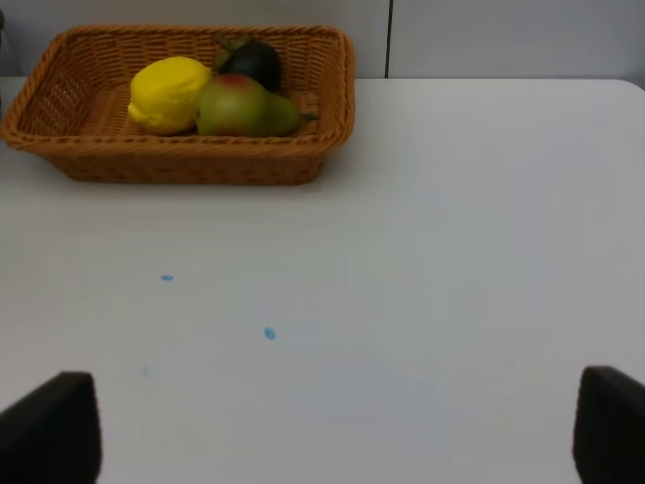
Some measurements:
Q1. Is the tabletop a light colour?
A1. Yes, the tabletop is white or light grey.

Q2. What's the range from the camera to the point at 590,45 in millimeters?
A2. It's roughly 638 mm from the lens.

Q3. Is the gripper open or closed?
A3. It is open.

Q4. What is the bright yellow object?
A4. A lemon.

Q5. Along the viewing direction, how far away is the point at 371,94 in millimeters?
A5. Approximately 655 mm.

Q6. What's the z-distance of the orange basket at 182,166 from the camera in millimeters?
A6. I'd estimate 524 mm.

